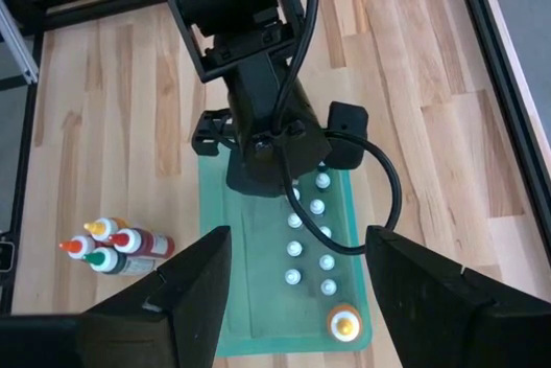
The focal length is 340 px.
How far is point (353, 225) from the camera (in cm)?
43.9
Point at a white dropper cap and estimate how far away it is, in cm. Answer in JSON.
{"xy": [294, 249], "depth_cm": 40.4}
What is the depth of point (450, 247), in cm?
41.2
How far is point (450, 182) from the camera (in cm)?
43.2
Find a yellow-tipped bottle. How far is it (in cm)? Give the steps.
Location: (104, 226)
Edges: (90, 234), (126, 221)
Size in pixels = √((126 - 90)² + (234 - 221)²) = 38 px
Actual size ≈ 4.5 cm
Depth = focal length · actual size / size in pixels = 340 · 4.5 / 38 = 40.3 cm
